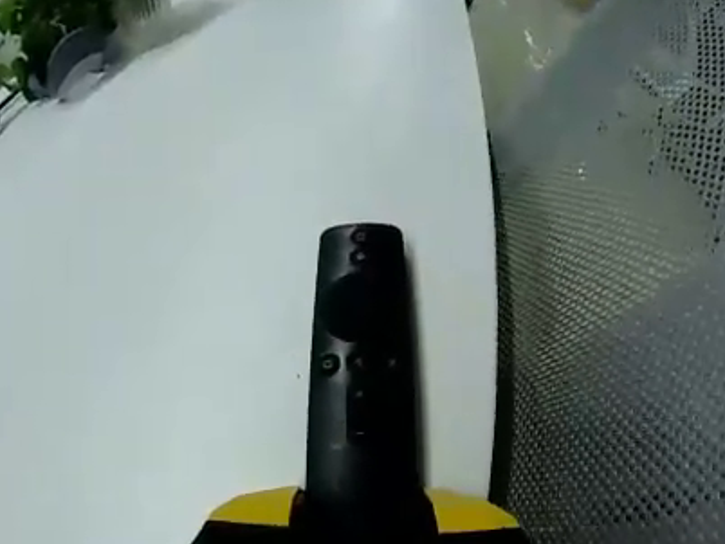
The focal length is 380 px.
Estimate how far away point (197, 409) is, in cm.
14.0
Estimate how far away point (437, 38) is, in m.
0.323
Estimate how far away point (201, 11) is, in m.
0.453
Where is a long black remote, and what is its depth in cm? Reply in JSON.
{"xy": [365, 523], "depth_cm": 9.9}
